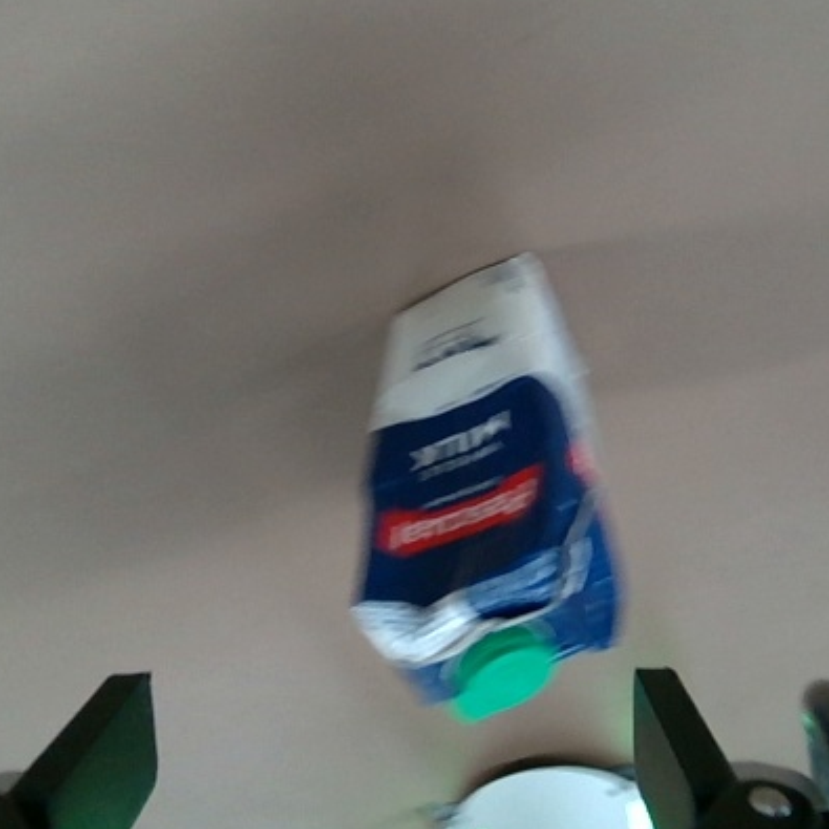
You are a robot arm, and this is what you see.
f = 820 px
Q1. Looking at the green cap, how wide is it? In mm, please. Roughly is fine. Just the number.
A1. 32

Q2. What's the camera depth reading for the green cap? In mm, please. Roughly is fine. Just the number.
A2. 249

